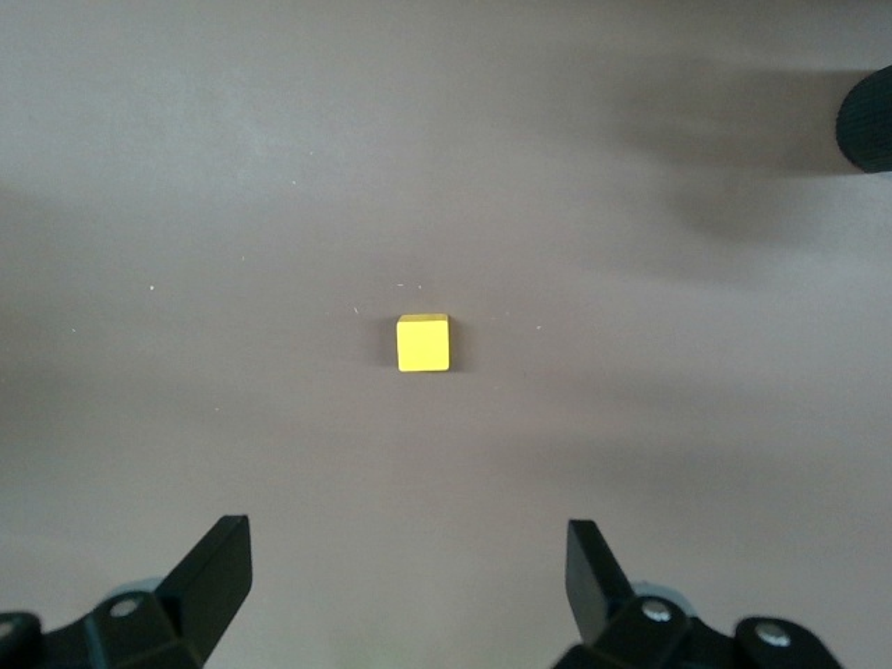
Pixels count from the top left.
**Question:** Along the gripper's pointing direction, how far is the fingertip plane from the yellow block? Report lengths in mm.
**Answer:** 358

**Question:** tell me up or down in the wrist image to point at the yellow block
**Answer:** up

